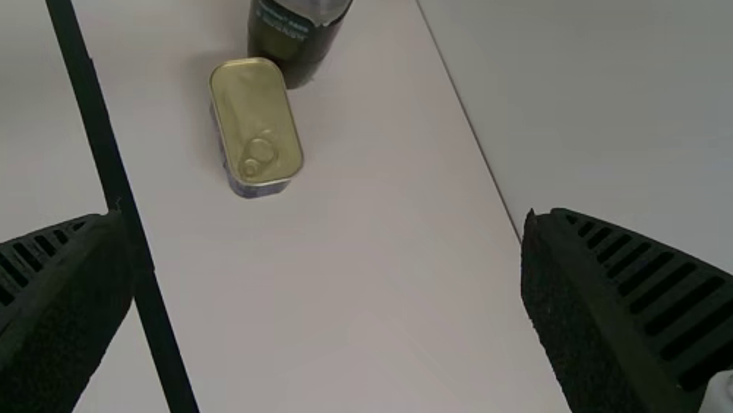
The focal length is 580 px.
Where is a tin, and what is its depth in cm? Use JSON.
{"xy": [255, 125], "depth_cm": 42.9}
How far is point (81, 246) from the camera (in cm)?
9.9
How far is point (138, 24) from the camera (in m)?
0.474
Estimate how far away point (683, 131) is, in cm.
35.7
